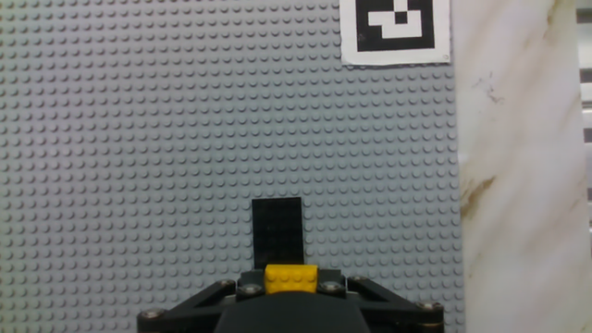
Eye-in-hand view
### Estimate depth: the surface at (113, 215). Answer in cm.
27

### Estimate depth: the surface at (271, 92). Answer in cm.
27

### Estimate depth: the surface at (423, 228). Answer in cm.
27

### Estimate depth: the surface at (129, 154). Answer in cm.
27

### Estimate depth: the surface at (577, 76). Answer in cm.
28

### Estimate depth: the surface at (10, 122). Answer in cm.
27

